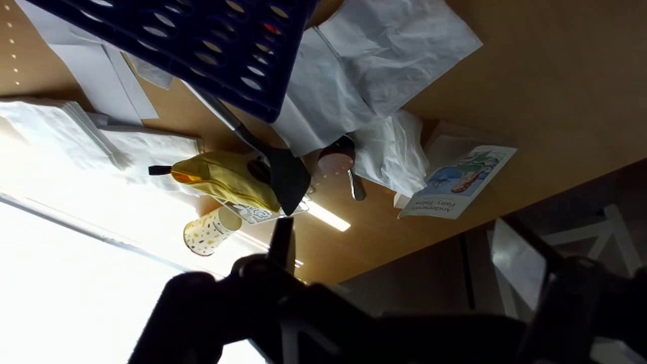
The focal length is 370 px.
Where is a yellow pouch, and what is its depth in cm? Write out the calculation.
Location: (214, 172)
Edges: (184, 160), (273, 191)
Apparent size = √((273 − 184)² + (191 − 160)²) = 94 px
Actual size ≈ 16.0 cm
Depth = focal length × actual size ÷ apparent size = 370 × 16.0 ÷ 94 = 63.0 cm
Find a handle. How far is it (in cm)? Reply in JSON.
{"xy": [358, 191], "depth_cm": 69.5}
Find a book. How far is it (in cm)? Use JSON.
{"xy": [468, 154], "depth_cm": 55.6}
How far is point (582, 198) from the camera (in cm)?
127.7
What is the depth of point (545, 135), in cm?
55.4
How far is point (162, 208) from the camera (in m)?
0.832
